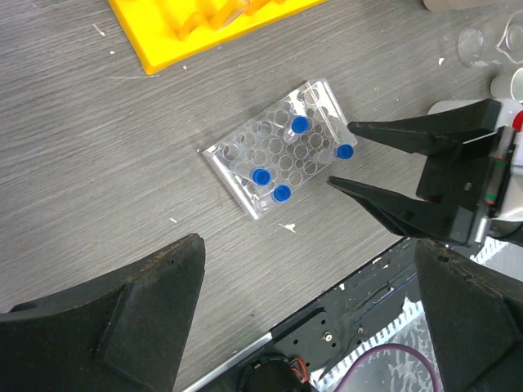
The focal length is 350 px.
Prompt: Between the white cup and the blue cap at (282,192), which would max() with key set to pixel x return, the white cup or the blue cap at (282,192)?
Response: the white cup

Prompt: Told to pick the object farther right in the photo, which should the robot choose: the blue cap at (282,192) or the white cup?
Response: the white cup

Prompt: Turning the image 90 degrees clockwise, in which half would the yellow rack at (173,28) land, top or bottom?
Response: top

